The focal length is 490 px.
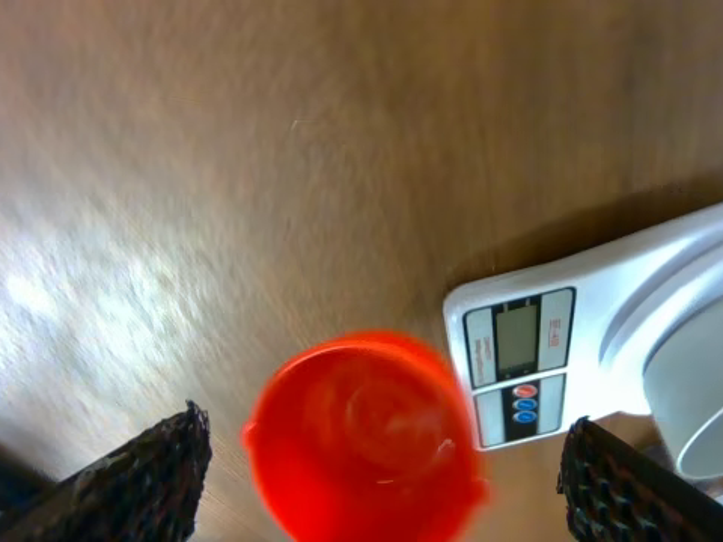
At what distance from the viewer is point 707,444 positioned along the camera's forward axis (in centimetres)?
27.0

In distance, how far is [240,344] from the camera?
9.00 inches

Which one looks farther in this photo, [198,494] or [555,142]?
[555,142]

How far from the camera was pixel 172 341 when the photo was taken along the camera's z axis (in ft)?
0.715

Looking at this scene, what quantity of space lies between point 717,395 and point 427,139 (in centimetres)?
16.9

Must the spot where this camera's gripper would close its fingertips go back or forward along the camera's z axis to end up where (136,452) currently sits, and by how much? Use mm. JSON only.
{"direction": "back", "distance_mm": 18}

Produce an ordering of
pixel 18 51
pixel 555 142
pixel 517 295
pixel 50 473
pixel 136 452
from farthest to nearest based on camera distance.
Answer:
1. pixel 50 473
2. pixel 517 295
3. pixel 555 142
4. pixel 18 51
5. pixel 136 452

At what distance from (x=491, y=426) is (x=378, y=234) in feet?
0.541

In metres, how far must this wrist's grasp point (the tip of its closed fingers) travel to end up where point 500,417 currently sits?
0.223

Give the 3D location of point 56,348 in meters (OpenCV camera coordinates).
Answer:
(-0.124, 0.032, 0.206)

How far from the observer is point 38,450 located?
24.3 centimetres

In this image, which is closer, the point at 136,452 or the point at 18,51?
the point at 136,452

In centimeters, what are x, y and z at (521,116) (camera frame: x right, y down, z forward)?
(6.2, -6.0, 18.6)

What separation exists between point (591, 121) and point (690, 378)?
130mm

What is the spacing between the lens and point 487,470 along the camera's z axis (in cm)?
38.1

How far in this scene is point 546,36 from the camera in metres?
0.168

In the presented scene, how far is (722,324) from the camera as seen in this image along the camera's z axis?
21.6 centimetres

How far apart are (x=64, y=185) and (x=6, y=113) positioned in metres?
0.025

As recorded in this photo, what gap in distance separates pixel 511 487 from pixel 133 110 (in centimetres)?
40.2

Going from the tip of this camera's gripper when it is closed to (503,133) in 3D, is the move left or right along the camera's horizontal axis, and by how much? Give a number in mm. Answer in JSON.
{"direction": "right", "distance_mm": 50}

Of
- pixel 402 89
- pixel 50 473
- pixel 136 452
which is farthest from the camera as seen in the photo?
pixel 50 473

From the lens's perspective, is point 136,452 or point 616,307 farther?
point 616,307

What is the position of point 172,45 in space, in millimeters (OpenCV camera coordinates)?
(-55, -66, 146)

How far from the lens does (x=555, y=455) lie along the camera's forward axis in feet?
1.290

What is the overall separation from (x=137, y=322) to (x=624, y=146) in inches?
8.68

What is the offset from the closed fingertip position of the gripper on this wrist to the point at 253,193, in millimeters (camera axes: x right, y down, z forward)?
(-44, -62, 86)

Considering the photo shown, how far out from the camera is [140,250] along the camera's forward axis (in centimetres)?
18.6
